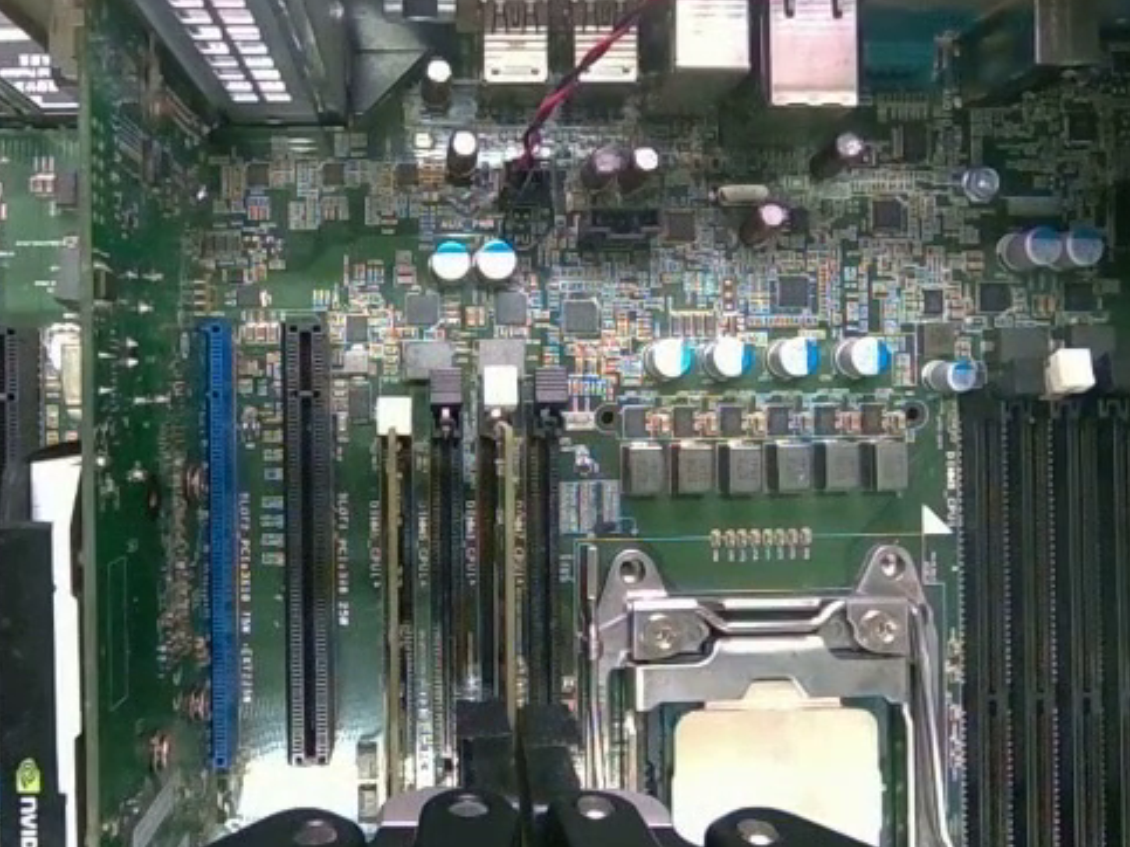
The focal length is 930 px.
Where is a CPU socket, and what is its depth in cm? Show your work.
Pixel: (773, 738)
Opposite edges: (586, 711), (944, 708)
Apparent size = sqrt((944 - 586)^2 + (711 - 708)^2) = 358 px
Physical size ≈ 7.8 cm
Distance = focal length * physical size / apparent size = 930 * 7.8 / 358 = 20.3 cm
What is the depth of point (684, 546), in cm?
19.7
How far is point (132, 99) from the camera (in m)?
0.141
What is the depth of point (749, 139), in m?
0.193
